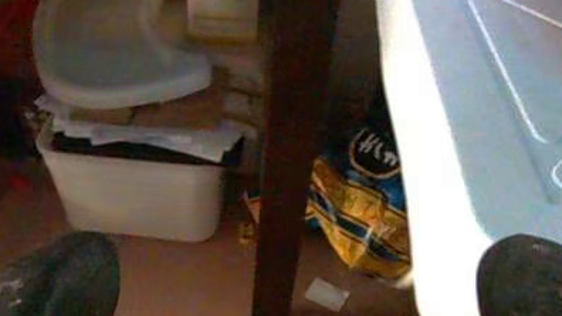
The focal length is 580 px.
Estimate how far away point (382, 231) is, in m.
0.884
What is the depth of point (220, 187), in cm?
101.3
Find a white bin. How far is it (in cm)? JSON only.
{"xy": [138, 197], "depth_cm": 100.5}
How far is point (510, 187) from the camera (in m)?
0.175
